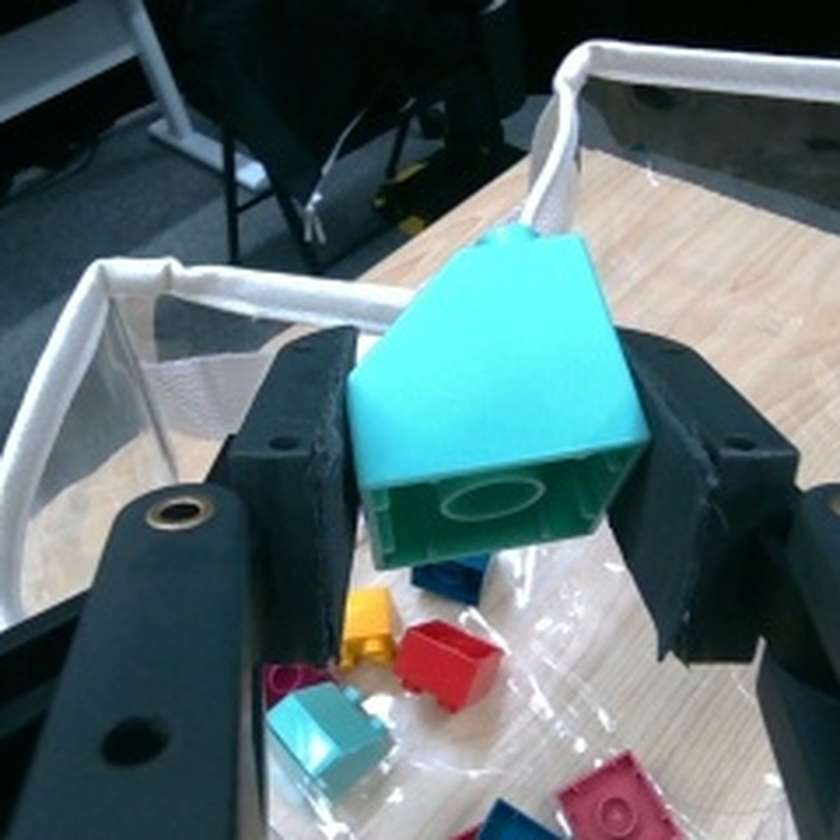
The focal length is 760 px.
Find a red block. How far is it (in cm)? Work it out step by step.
Location: (446, 659)
Edges: (433, 691), (461, 630)
Apparent size = sqrt((461 - 433)^2 + (691 - 630)^2) = 67 px
Real size: about 2.7 cm
Distance from the camera = focal length * real size / apparent size = 760 * 2.7 / 67 = 30.6 cm
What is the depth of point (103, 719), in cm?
5.2
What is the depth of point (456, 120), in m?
1.352
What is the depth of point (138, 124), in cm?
206.6
